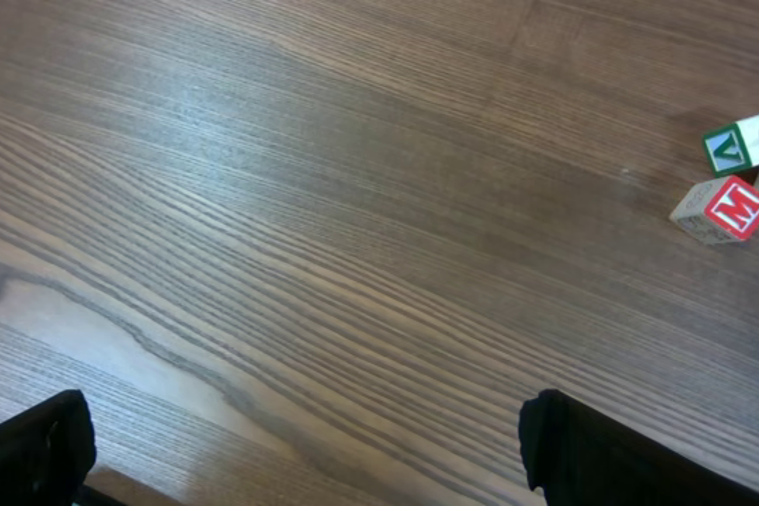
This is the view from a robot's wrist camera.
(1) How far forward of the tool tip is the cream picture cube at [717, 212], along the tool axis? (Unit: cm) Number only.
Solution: 18.8
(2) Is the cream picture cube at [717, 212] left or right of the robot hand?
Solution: right
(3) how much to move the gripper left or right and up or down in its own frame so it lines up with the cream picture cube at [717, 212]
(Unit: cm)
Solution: 24.5 right; 2.6 down
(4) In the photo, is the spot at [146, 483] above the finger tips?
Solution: no
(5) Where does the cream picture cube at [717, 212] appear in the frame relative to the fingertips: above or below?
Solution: above
